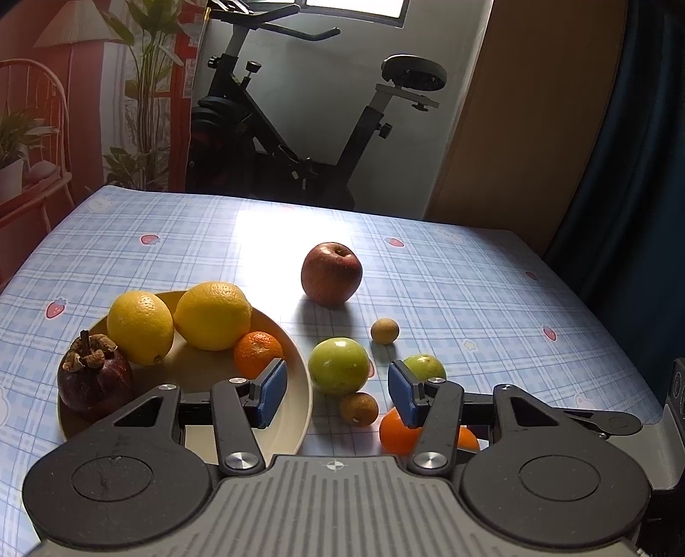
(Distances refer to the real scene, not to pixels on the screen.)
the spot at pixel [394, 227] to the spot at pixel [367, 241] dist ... 86 mm.
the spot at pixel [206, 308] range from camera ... 215 mm.
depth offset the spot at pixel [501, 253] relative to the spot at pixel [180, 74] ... -215 mm.
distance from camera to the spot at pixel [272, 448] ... 188 mm.
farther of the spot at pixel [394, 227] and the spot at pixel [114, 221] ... The spot at pixel [394, 227].
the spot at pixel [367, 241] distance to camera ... 446 mm.
